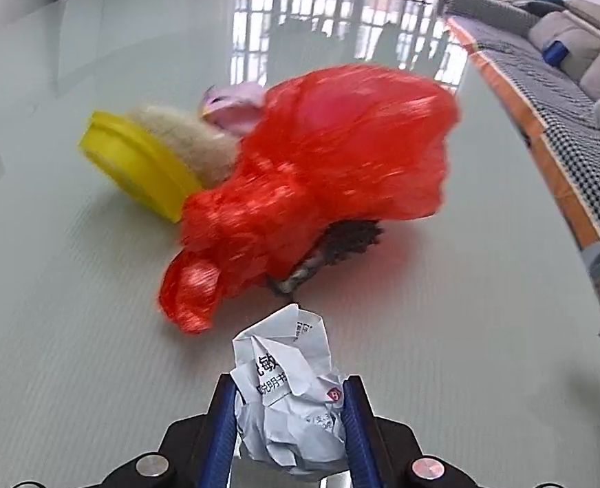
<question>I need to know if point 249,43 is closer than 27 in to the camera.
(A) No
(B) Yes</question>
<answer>B</answer>
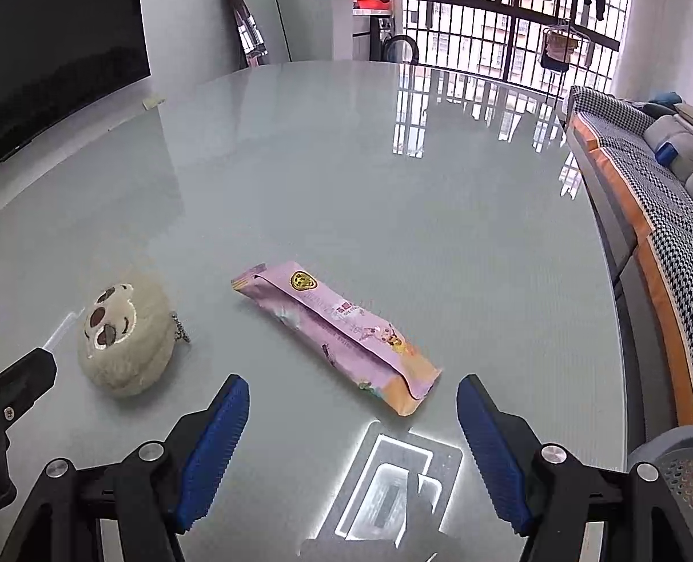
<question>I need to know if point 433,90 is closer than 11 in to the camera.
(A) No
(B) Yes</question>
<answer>A</answer>
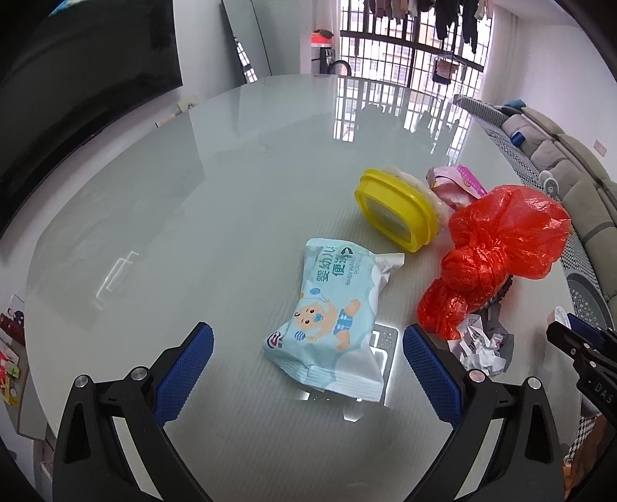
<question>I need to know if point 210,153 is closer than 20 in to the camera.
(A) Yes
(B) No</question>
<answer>A</answer>
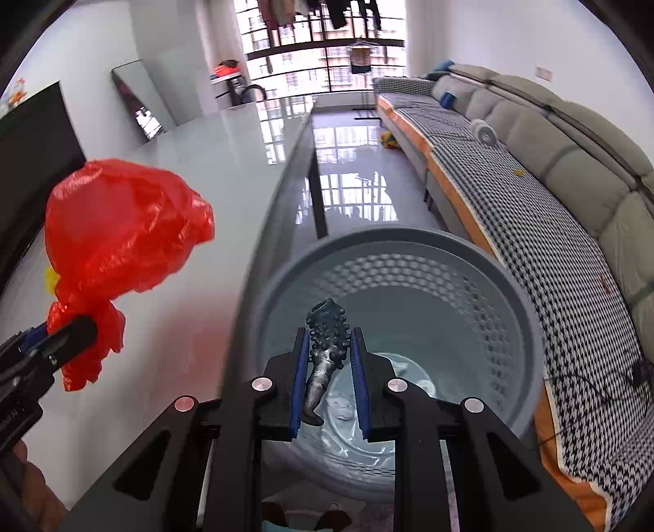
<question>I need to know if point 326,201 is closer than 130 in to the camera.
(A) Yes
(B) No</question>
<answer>A</answer>
